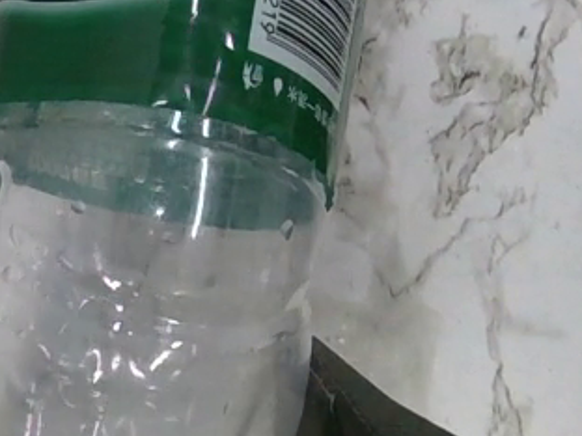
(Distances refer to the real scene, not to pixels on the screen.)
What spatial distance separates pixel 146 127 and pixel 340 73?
1.26 inches

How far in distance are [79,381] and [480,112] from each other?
0.724ft

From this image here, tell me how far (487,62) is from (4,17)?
0.22 meters

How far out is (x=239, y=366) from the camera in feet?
0.35

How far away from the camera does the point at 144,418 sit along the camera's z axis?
0.10 meters

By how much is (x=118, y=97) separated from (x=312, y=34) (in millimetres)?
29

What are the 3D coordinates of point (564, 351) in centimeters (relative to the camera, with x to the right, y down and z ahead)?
(8.6, 4.3, 27.4)

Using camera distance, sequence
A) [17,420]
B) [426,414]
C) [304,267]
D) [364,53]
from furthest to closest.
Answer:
[364,53], [426,414], [304,267], [17,420]

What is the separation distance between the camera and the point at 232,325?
106 millimetres

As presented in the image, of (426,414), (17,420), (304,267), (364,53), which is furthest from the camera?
(364,53)

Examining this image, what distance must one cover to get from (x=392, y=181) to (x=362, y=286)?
0.04 m

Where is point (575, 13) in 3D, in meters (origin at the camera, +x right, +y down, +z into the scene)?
(0.101, -0.073, 0.316)

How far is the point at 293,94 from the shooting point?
108mm

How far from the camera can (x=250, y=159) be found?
106 mm

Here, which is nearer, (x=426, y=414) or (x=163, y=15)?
(x=163, y=15)

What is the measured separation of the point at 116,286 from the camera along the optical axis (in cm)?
10.1

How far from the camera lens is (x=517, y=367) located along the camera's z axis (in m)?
0.27

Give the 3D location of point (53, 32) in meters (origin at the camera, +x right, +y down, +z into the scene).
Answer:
(-0.031, -0.024, 0.103)

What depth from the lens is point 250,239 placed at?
0.352 ft

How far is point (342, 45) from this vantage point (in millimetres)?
119

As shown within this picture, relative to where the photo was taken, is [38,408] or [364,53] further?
[364,53]

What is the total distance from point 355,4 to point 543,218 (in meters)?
0.18

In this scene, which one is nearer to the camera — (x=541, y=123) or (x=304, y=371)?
(x=304, y=371)
